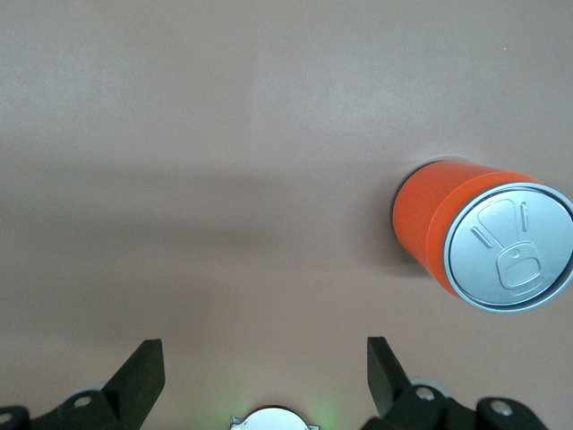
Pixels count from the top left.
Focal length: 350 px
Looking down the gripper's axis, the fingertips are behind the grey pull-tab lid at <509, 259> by 24.5 cm.
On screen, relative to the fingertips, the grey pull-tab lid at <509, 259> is higher.
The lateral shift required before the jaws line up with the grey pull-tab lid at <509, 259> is 27.9 cm to the right.
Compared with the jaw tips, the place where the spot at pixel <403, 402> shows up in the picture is lower.
